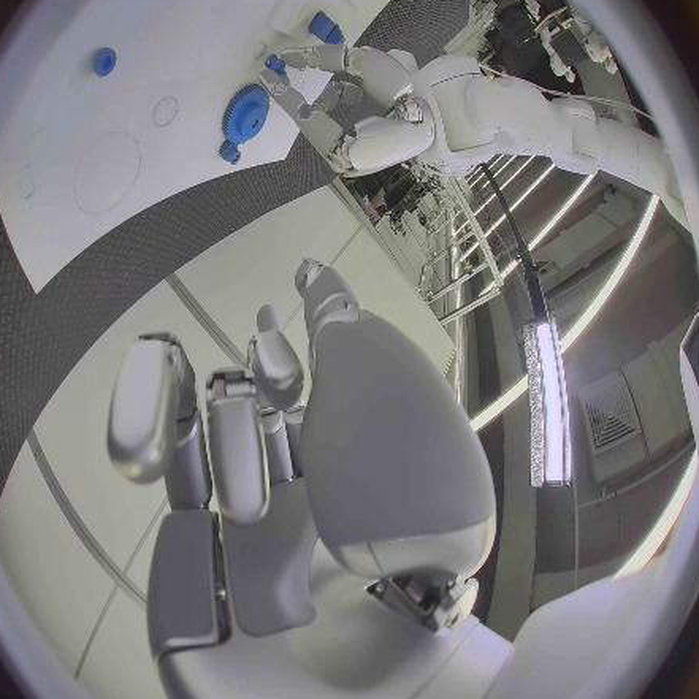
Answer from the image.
distance camera the spot at <325, 222>
Tell me briefly.
103.2 cm from the camera.
distance camera the spot at <175, 190>
Tell me briefly.
15.9 cm from the camera.
distance camera the spot at <473, 382>
Tell me briefly.
222.0 cm from the camera.
distance camera the spot at <308, 225>
Tell me briefly.
101.0 cm from the camera.
distance camera the spot at <154, 496>
Tell me briefly.
56.1 cm from the camera.
distance camera the spot at <243, 143>
Tell me briefly.
19.6 cm from the camera.
Please tell me the depth of the spot at <387, 202> as seen from the camera. Tell me briefly.
It's 150.5 cm away.
What is the Euclidean distance between the spot at <175, 190> and the spot at <325, 222>? Tell me briefly.
95.9 cm
